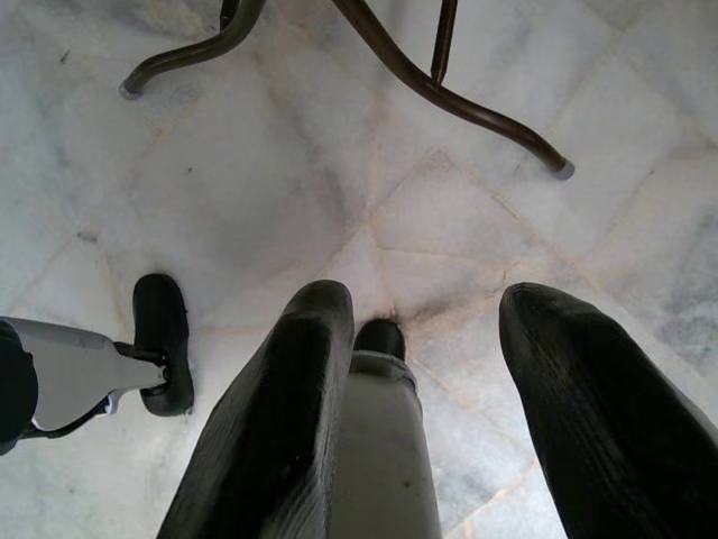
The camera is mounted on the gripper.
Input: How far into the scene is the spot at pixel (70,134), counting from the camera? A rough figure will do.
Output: 67 cm
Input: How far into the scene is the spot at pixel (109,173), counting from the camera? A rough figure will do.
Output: 66 cm
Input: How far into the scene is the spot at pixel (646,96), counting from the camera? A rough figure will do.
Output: 64 cm
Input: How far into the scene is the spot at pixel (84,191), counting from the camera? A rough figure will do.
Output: 66 cm
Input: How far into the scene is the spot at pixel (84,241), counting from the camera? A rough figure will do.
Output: 66 cm
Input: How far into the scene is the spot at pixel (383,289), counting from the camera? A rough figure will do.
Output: 64 cm
